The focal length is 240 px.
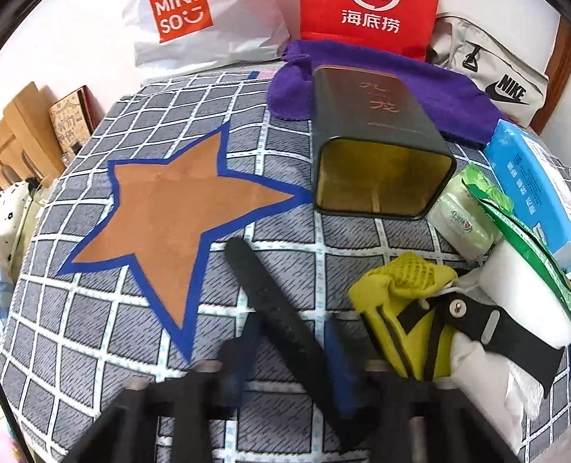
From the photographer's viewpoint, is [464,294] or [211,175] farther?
[211,175]

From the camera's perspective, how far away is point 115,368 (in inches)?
3.90

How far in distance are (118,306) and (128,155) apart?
6.08 inches

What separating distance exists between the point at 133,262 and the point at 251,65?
332mm

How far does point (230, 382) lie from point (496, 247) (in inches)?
6.32

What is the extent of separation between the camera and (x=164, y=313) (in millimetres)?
122

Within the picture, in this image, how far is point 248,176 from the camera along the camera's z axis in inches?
6.76

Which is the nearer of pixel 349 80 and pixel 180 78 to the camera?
pixel 349 80

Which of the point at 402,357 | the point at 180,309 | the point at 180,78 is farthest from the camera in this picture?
the point at 180,78

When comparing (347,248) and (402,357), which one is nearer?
(402,357)

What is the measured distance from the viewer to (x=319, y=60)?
1.012 ft

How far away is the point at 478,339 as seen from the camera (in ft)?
0.281

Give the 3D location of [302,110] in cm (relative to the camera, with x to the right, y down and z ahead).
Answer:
(1.5, -11.5, 20.9)

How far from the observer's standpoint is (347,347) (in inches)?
3.36

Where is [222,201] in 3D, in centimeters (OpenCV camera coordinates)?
(-4.2, -2.1, 16.2)

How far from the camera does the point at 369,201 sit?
0.147m

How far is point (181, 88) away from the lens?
274 millimetres

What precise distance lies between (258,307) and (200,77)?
1.105 feet

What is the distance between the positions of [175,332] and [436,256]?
169mm

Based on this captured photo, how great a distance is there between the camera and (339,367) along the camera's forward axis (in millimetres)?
79

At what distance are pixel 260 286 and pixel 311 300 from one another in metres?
0.028

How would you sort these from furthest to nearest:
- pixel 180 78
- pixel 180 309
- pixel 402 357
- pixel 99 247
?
pixel 180 78, pixel 99 247, pixel 180 309, pixel 402 357

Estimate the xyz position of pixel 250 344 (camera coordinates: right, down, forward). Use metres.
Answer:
(-0.015, 0.045, 0.090)
